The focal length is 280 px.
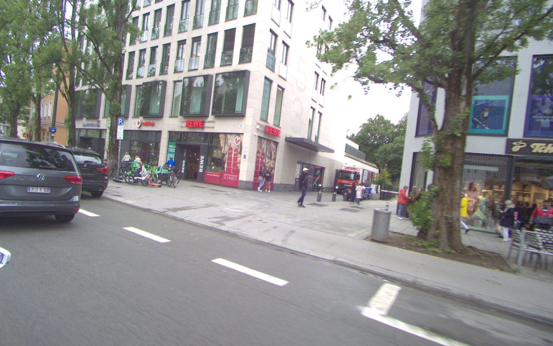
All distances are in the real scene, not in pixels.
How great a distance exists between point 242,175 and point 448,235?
14784 mm

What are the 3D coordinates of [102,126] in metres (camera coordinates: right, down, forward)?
(-19.37, -5.75, 31.38)

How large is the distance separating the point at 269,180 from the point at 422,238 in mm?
14166

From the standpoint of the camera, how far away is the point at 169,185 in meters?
17.6

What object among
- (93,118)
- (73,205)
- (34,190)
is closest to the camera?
(34,190)

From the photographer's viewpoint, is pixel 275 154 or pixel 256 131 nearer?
pixel 256 131

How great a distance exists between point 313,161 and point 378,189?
1055 cm

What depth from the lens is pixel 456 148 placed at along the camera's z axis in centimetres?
767

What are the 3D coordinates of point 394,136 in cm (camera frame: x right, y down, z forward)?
(2907, -1056, 7091)

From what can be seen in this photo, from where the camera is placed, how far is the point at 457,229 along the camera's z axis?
7.77 m

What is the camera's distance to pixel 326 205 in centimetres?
1660

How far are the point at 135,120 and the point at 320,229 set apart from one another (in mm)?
25576

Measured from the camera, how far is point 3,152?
15.5ft

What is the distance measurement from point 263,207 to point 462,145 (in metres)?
7.70

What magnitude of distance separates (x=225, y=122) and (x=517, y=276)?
19.1m

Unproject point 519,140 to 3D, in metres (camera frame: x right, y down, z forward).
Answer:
(10.68, -1.70, 12.56)

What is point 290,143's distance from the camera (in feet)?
83.0

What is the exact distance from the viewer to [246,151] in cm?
2040

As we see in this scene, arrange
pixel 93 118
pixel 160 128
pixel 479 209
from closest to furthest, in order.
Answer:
pixel 479 209 < pixel 160 128 < pixel 93 118

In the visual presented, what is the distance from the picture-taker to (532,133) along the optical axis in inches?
493

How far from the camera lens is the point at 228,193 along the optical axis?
1683cm

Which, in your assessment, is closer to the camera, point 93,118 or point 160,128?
point 160,128

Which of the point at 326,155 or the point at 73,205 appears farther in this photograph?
the point at 326,155
